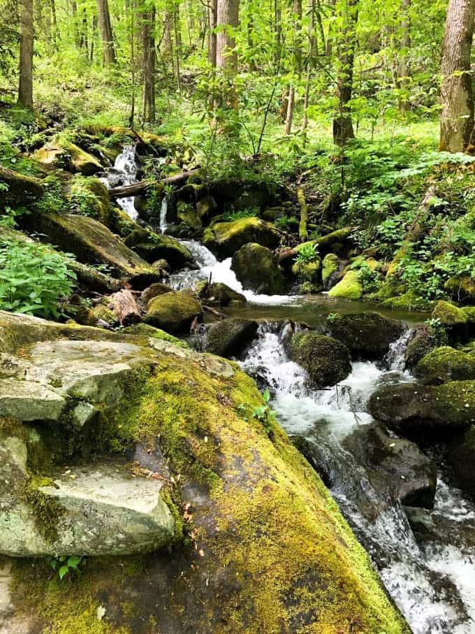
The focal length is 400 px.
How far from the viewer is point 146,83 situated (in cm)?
1950

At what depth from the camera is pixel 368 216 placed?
35.8 ft

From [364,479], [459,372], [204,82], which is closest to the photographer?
[364,479]

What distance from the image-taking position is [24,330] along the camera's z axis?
2.81 metres

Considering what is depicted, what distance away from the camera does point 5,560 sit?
1744mm

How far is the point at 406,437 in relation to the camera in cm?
499

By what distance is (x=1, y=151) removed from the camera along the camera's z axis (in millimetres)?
9180

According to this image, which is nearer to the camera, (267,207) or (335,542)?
(335,542)

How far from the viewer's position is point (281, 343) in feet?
23.2

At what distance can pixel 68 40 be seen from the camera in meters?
28.0

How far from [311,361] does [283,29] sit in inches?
330

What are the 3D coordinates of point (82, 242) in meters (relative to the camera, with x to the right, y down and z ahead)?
(-3.04, -1.47, 7.92)

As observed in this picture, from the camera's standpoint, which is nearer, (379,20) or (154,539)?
(154,539)

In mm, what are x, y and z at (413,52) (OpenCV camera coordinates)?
(6638, -9938, 15156)

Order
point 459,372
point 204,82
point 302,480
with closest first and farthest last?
point 302,480
point 459,372
point 204,82

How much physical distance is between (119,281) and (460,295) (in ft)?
21.8

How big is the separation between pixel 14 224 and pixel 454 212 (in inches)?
351

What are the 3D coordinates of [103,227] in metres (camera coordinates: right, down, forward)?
(-3.02, -2.01, 9.05)

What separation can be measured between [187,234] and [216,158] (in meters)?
2.61

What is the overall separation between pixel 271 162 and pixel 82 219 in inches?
286

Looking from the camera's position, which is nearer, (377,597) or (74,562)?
(74,562)

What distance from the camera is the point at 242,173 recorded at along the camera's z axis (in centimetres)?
1305

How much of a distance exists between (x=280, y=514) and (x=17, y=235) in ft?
19.6
